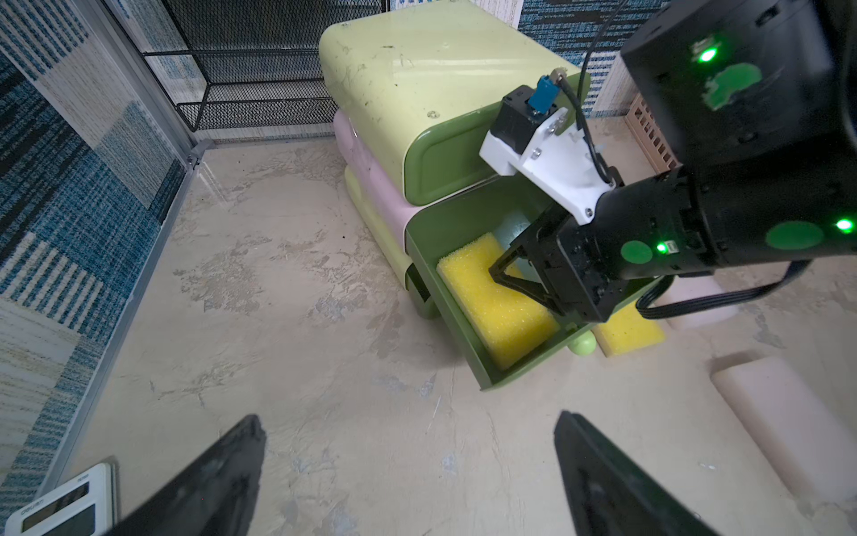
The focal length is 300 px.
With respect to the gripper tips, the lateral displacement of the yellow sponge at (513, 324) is 9.2 cm to the right.
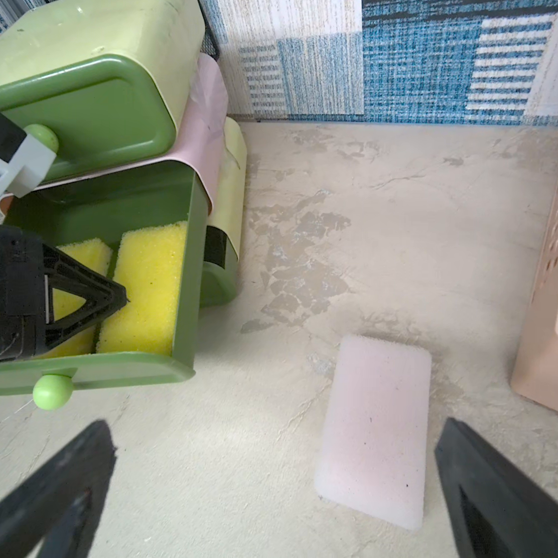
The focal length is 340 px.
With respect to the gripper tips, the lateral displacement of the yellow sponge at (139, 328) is 11.0 cm to the left.
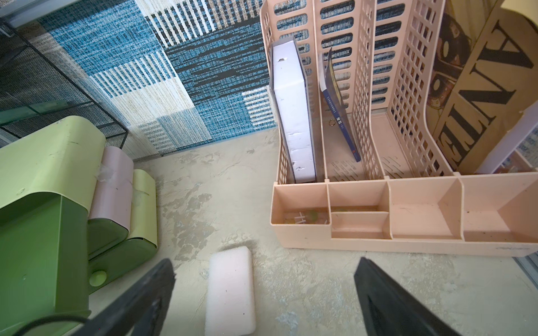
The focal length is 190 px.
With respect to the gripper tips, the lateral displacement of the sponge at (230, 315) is 5.2 cm to the left.
